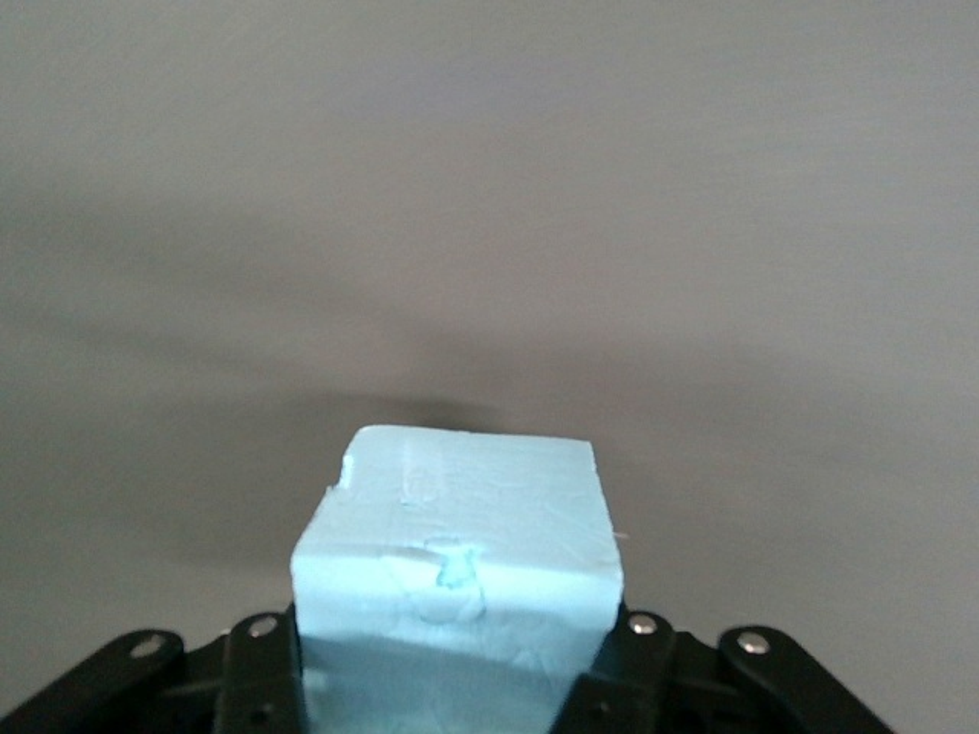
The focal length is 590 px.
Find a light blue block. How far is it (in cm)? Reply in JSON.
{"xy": [456, 566], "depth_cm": 10.6}
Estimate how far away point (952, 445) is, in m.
0.222
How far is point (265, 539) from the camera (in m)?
0.209
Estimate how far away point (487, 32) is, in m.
0.166
